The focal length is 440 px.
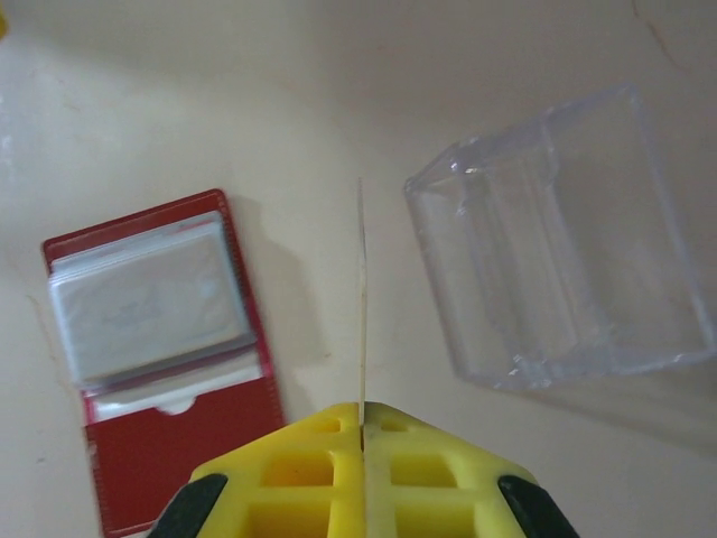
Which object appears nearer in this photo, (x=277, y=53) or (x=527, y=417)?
(x=527, y=417)

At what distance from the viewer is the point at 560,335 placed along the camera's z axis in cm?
21.5

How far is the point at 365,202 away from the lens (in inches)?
8.91

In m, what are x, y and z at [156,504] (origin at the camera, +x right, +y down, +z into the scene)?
(-0.101, 0.119, 0.219)

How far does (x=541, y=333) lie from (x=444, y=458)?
16.5 cm

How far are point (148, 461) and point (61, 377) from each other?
0.07 metres

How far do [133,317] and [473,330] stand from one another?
0.17m

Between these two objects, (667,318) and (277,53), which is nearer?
(667,318)

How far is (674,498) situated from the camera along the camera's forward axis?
8.14 inches

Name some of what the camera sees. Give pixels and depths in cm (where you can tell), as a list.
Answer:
- holder [157,337]: 21.9 cm
- thin tan-orange credit card [362,291]: 22.4 cm
- clear plastic tray [559,246]

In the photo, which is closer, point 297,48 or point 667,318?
point 667,318

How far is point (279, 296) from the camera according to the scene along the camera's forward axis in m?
0.23

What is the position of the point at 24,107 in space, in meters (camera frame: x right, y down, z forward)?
(-0.186, -0.091, 0.244)

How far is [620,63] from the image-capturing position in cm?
22.0

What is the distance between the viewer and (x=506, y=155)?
0.728 feet

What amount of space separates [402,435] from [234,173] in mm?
191

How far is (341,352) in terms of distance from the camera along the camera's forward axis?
0.732ft

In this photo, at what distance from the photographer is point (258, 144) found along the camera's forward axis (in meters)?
0.23
